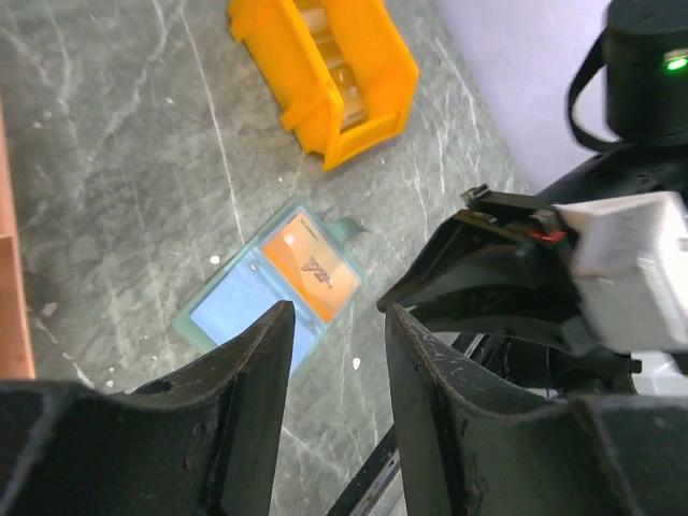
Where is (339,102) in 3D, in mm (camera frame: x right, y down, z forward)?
(-3, -126, 334)

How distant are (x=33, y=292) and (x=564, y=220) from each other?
0.30 meters

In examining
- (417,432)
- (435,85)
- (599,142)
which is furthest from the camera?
(435,85)

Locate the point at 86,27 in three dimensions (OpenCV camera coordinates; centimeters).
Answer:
(-18.7, -17.0, 30.4)

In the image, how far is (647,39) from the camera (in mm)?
174

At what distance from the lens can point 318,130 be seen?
0.37 m

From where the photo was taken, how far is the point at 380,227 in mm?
440

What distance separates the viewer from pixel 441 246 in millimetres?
278

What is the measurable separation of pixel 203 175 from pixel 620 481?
1.129ft

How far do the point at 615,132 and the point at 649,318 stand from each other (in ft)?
0.40

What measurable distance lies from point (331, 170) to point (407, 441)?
33.9cm

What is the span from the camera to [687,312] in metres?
0.14

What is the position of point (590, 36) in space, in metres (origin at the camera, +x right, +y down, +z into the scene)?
(0.315, -0.286, 0.529)

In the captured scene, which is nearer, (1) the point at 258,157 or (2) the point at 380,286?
(1) the point at 258,157

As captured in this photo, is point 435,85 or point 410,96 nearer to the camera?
point 410,96

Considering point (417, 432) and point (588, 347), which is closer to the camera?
point (417, 432)

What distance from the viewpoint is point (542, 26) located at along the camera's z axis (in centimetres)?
55.7

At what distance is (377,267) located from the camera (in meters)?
0.43

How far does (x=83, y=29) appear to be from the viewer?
0.30 metres

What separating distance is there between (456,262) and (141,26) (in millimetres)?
305

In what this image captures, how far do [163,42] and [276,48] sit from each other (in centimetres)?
9.0

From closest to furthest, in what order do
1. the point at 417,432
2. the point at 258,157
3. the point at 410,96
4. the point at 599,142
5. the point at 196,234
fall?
the point at 417,432 → the point at 599,142 → the point at 196,234 → the point at 258,157 → the point at 410,96

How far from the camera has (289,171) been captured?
38.7 centimetres
